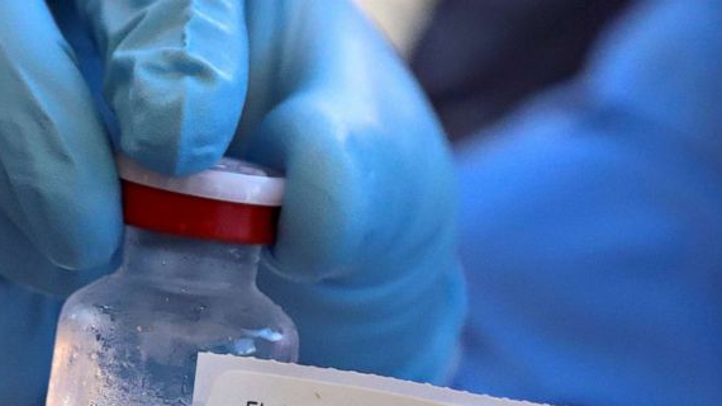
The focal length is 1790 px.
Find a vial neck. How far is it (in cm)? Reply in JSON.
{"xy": [188, 260], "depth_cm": 23.2}
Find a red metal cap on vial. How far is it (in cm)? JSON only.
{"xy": [204, 202], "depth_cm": 21.8}
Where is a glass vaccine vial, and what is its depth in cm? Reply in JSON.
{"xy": [165, 314], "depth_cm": 23.3}
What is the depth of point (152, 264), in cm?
23.4
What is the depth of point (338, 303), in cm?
27.6
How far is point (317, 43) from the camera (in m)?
0.260
